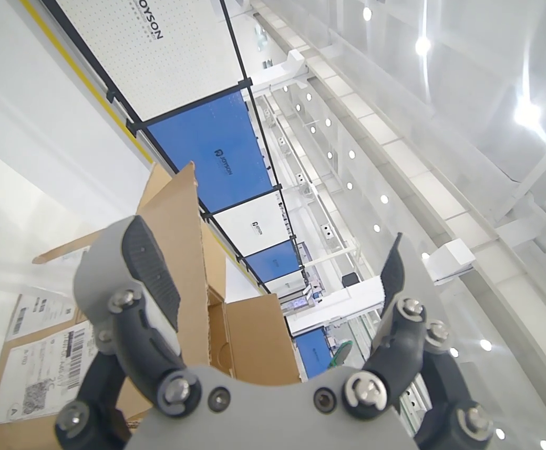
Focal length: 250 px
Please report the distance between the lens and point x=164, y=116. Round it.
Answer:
About 2.3m from the camera.
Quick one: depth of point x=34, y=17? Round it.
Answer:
Looks like 1.4m.
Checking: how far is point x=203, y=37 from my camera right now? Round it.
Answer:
That's 1.9m.
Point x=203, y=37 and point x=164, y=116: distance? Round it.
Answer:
I get 0.8m.
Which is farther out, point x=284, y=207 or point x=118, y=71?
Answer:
Point x=284, y=207 is deeper.
